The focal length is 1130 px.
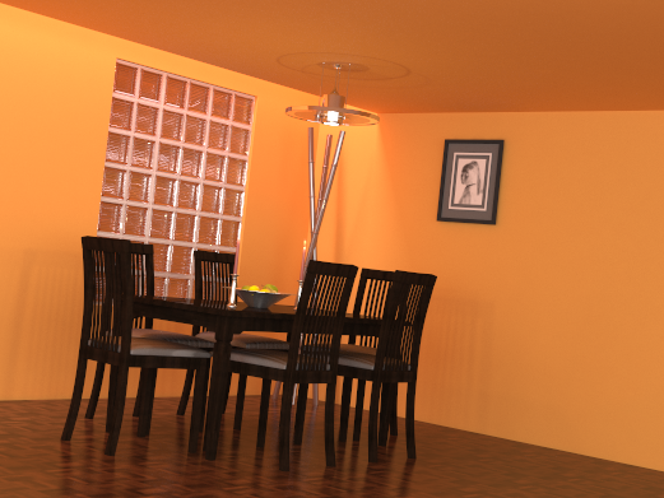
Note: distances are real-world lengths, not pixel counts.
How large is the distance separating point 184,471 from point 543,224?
106 inches

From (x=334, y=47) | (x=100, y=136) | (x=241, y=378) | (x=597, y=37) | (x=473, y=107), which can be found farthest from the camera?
(x=473, y=107)

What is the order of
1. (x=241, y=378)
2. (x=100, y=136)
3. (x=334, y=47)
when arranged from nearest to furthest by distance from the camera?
1. (x=334, y=47)
2. (x=241, y=378)
3. (x=100, y=136)

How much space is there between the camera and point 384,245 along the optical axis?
6.55 meters

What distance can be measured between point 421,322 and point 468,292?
50.9 inches

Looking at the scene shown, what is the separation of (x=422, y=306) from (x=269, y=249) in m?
1.85

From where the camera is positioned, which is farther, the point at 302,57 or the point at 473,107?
the point at 473,107

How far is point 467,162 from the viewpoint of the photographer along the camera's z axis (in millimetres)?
6241

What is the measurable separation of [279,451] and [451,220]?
2346 millimetres

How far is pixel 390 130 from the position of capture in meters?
6.58

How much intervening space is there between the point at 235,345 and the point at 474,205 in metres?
1.71

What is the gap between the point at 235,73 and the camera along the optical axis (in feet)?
20.6

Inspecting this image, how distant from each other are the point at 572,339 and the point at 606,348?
0.18 metres

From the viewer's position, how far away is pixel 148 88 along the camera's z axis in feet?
19.0

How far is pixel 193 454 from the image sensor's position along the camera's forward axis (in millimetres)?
4383

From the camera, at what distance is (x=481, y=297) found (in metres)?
6.14

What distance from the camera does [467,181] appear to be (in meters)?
6.23

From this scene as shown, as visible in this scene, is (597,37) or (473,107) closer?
(597,37)

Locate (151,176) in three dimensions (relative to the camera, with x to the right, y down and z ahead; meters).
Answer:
(-0.94, -0.38, 5.84)

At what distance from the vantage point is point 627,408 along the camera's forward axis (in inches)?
221

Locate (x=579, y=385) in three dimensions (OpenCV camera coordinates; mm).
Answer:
(1222, 677, 5774)

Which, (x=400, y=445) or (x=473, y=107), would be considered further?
(x=473, y=107)

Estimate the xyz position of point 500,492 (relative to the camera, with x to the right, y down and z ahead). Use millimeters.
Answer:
(633, 923, 4386)
